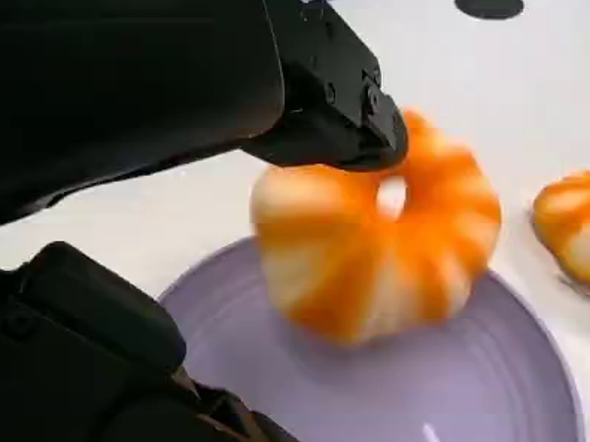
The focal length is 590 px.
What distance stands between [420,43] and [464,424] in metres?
0.323

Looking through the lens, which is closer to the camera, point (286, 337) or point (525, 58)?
point (286, 337)

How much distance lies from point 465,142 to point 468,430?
0.206 m

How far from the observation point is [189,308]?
11.49 inches

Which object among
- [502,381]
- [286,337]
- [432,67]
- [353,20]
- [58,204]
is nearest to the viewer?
[502,381]

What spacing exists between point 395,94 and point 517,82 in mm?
91

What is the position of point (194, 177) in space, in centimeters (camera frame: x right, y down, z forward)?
(-6.5, -2.7, 38.3)

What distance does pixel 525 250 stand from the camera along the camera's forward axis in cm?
33.0

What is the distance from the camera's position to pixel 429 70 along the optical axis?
0.454m

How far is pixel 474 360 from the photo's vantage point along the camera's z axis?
0.910ft

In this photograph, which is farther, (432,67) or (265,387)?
(432,67)

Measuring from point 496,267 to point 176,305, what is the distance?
17.4 cm

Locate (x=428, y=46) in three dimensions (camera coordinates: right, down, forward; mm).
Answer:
(105, -137, 476)

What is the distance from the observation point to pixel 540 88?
433 millimetres

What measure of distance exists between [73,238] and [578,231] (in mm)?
283

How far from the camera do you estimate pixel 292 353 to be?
286 mm

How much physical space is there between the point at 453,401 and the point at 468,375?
0.051 feet

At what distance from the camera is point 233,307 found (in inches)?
11.85

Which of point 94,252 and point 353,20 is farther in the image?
point 353,20

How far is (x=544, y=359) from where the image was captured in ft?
0.852

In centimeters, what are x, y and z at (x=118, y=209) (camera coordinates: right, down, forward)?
(-11.0, -0.7, 36.6)

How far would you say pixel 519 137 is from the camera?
0.397 m

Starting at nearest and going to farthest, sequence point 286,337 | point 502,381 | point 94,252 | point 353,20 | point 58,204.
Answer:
point 502,381
point 286,337
point 94,252
point 58,204
point 353,20
